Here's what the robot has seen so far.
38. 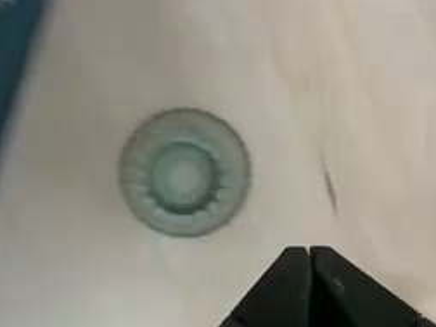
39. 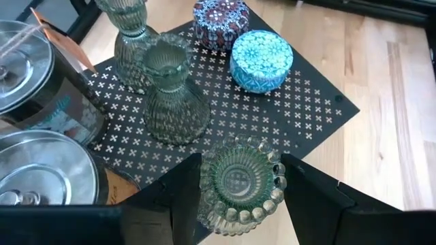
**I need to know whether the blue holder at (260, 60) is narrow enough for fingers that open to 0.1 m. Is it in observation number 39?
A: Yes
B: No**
A

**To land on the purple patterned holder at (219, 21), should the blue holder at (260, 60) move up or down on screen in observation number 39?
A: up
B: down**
A

